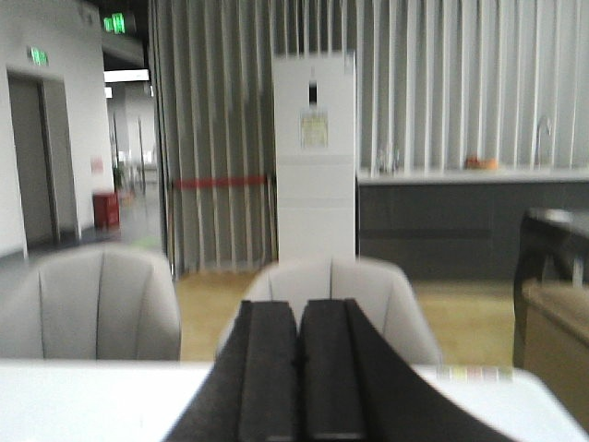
From the viewpoint of this photo, point [100, 316] is 121.0 centimeters away.
Measured from the camera, point [450, 378] is 85.8 centimeters away.
Relative to the camera, point [32, 410] sits at a depth of 78.8 centimeters.
From the viewpoint of this photo, point [88, 408] is 79.1 centimeters away.
The z-distance from the camera to point [557, 345] is 146.2 centimeters.
As the crow flies, point [100, 316] to point [494, 394] is 95.1 centimeters.
